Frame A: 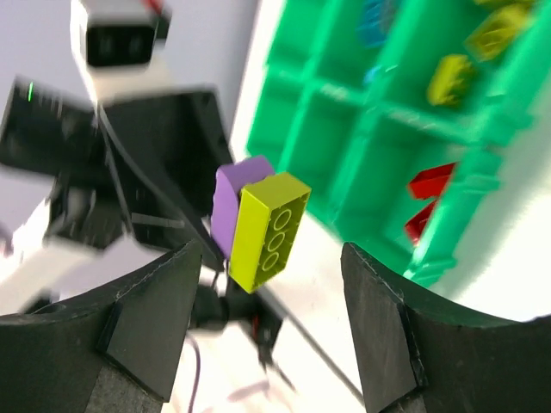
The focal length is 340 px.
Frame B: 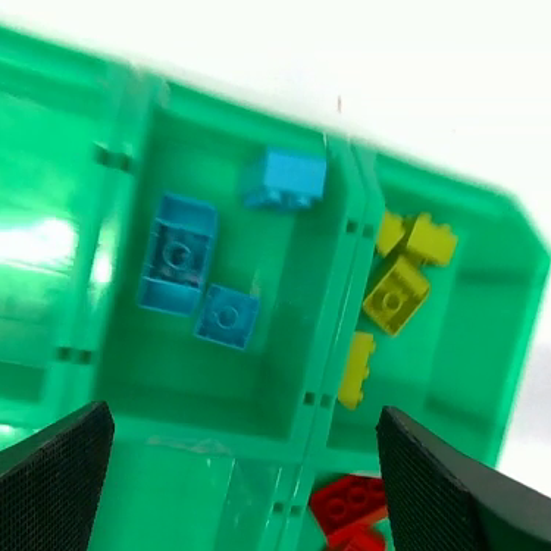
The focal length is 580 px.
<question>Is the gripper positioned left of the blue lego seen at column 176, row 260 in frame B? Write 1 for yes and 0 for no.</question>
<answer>0</answer>
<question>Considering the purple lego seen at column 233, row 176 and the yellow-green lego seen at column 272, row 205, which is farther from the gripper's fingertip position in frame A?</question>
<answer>purple lego</answer>
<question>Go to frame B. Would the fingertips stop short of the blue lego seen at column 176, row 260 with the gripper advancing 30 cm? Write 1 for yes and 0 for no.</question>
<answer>0</answer>
